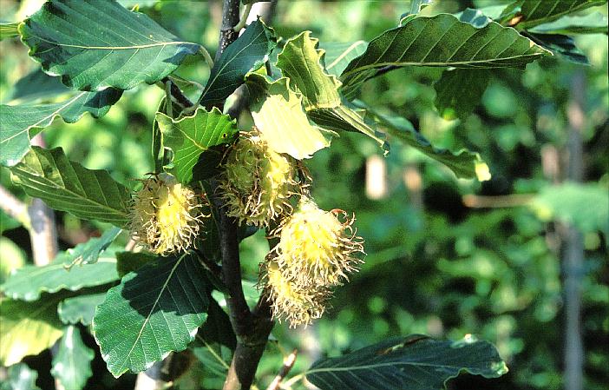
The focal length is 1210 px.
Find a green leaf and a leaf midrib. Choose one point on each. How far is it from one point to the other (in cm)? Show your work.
Green leaf: at (440, 49), depth ≈ 35.6 cm
Leaf midrib: at (153, 308), depth ≈ 36.6 cm
Offset across the image ≈ 11.6 cm
Depth offset = 36.6 - 35.6 = 1.0 cm
Total distance = √(offset across the image² + depth offset²) = √(11.6² + 1.0²) = 11.6 cm
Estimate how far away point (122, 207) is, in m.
0.39
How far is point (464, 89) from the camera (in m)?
0.46
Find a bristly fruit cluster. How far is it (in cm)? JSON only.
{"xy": [297, 230], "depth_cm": 35.2}
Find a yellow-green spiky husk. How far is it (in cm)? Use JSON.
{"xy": [257, 181], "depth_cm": 34.0}
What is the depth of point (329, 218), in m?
0.35
